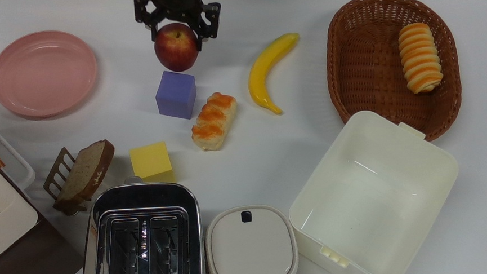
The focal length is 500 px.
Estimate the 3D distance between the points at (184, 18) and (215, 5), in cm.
5.6
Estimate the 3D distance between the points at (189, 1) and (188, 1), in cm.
0.3
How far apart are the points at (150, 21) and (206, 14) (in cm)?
10.3
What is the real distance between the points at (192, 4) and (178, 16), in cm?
5.2
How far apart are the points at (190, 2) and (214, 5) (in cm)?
5.6
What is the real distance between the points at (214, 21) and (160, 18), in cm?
9.2
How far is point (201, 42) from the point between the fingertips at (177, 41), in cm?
4.9
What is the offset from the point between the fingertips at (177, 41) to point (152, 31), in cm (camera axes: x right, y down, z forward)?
-4.0, -0.9, -3.0
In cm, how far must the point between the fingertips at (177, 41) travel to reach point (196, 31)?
6.4
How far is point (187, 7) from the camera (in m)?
0.802
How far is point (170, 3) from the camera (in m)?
0.791
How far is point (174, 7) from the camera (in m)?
0.797
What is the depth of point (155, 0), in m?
0.825
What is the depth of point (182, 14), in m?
0.835
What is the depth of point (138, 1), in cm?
82.9
